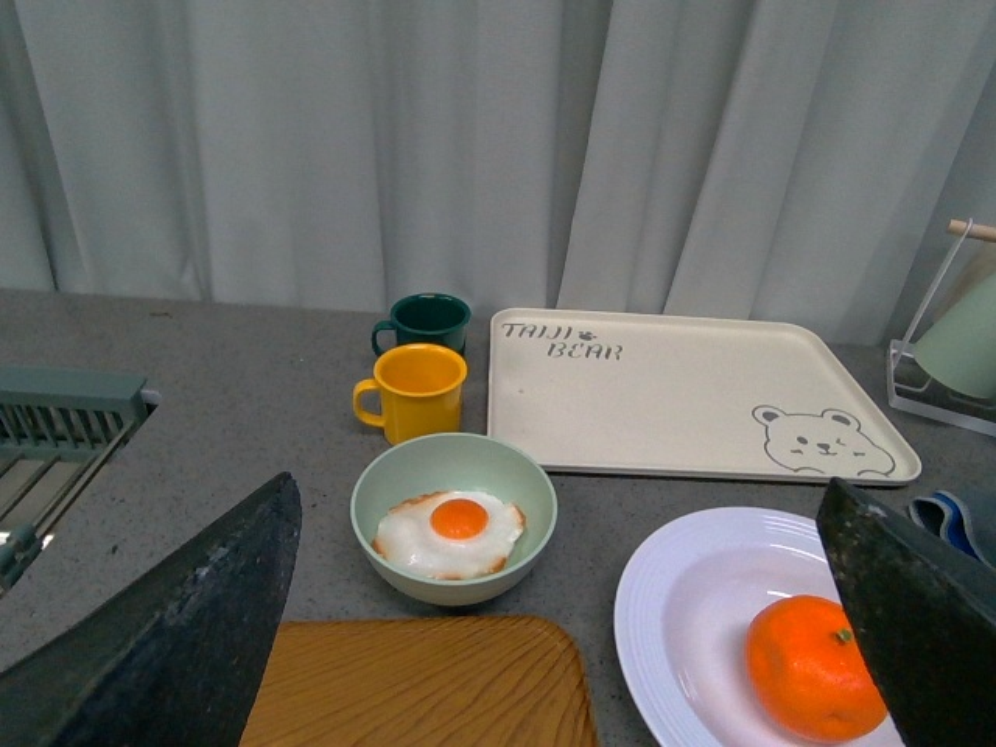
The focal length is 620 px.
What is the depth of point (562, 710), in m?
0.336
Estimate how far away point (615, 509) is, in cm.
48.8
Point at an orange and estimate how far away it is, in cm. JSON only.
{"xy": [806, 673], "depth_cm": 32.1}
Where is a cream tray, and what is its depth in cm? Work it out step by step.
Pixel: (593, 389)
Edges: (489, 387), (875, 405)
Span in pixels = sqrt((875 - 489)**2 + (405 - 387)**2) = 386 px
Actual span ~ 38.4 cm
Distance from the camera = focal length * actual span / span in pixels = 620 * 38.4 / 386 = 61.7 cm
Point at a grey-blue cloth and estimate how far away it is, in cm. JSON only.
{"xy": [962, 520], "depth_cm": 46.8}
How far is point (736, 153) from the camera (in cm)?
60.6
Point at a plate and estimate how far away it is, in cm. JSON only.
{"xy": [713, 567], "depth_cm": 41.8}
